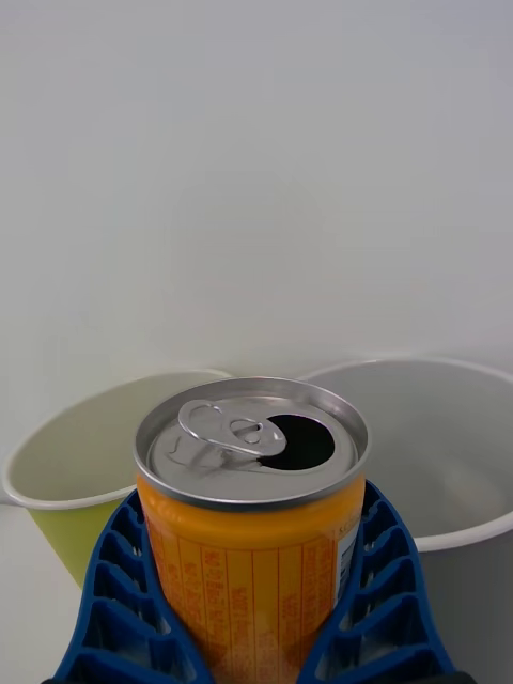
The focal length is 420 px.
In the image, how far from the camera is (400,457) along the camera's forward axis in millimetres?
377

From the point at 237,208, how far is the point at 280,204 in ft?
0.127

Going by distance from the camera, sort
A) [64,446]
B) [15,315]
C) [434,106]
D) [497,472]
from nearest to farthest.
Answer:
[434,106]
[497,472]
[64,446]
[15,315]

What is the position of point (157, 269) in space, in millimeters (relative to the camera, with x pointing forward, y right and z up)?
(414, -93, 74)

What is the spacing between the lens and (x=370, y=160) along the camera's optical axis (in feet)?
1.032

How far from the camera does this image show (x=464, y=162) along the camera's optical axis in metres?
0.294

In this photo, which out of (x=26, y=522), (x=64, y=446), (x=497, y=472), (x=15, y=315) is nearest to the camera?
(x=497, y=472)

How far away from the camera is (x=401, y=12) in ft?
0.904

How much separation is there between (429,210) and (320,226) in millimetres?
84

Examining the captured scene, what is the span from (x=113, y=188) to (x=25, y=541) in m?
0.496

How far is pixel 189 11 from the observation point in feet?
1.080

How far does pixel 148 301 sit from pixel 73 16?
0.257 metres

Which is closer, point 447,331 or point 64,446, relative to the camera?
point 447,331

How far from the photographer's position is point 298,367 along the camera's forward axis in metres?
0.404

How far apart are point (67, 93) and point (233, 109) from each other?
0.168 meters

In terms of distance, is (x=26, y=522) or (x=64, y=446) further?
(x=26, y=522)

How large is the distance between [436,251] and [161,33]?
286mm

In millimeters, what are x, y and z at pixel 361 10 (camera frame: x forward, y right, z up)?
(284, 75, 229)

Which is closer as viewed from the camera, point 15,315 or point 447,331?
point 447,331

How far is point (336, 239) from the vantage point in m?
0.345

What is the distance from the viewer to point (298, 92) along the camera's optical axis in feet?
1.036

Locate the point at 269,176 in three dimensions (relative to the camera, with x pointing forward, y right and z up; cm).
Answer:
(34.5, 1.5, 13.9)

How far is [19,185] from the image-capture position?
0.427m
